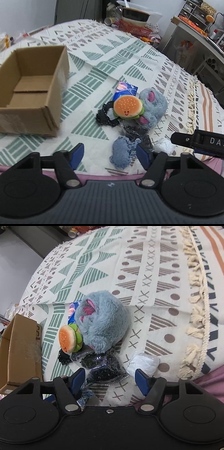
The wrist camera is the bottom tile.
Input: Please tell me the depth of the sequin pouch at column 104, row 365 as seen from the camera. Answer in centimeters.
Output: 19.7 cm
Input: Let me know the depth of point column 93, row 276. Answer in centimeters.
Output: 29.7 cm
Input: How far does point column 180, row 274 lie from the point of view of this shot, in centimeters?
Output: 21.7 cm
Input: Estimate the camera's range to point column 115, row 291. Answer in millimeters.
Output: 264 mm
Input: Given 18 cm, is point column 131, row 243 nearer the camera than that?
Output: no
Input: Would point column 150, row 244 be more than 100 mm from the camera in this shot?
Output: yes
